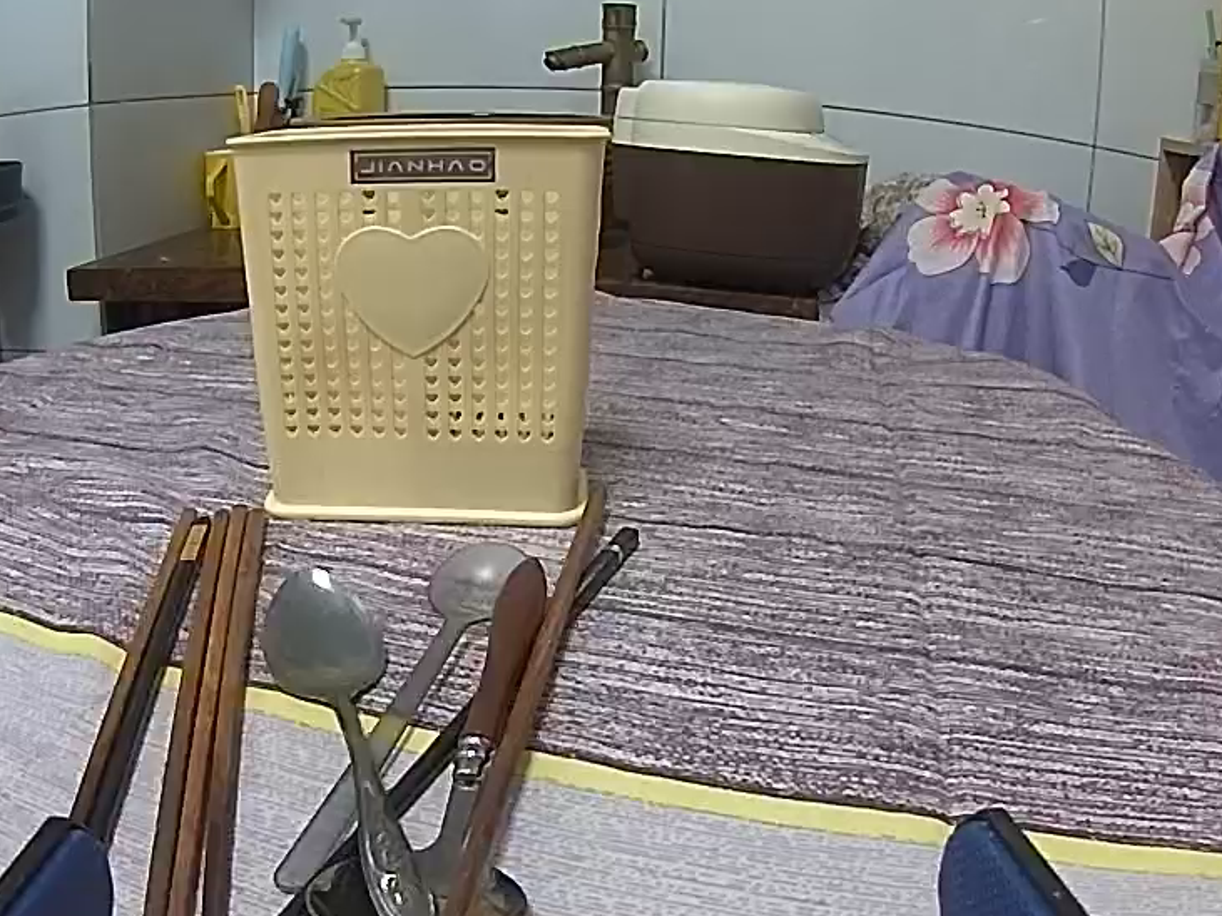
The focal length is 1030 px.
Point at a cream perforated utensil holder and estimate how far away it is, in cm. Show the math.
Location: (415, 261)
Opposite edges: (253, 317), (587, 324)
Apparent span = √((587 − 253)² + (324 − 317)²) = 334 px
Real span ≈ 12.8 cm
Distance from the camera = focal length × real span ÷ apparent span = 1030 × 12.8 ÷ 334 = 39.5 cm
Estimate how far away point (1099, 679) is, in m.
0.302
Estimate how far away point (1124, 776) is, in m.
0.254
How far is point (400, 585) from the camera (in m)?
0.365
